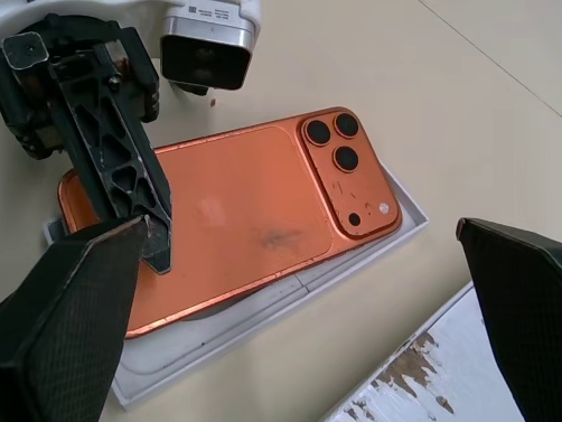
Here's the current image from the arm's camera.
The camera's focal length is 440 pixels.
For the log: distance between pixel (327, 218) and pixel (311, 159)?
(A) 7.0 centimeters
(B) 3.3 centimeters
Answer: (B) 3.3 centimeters
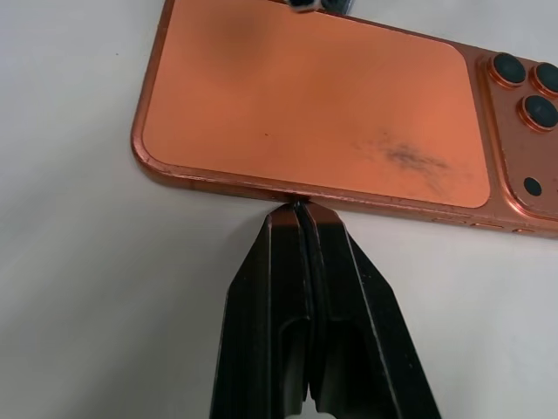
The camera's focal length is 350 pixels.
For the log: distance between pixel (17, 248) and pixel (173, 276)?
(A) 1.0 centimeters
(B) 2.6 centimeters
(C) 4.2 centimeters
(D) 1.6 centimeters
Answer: (C) 4.2 centimeters
